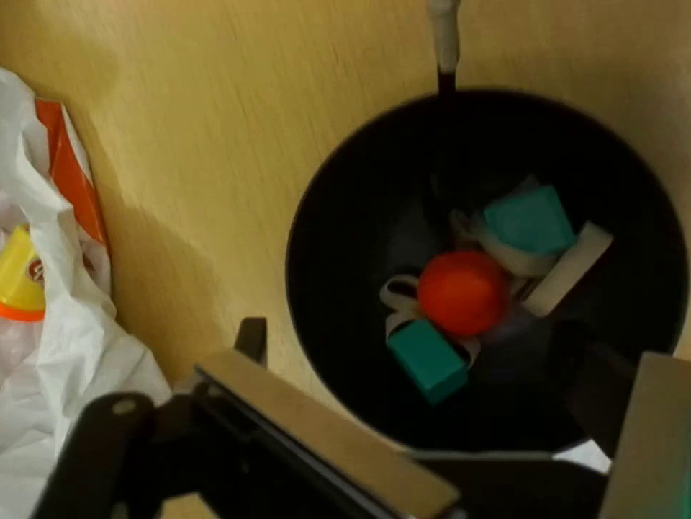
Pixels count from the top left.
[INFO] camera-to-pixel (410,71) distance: 299mm
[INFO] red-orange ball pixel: (463,292)
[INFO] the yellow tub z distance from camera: 334mm
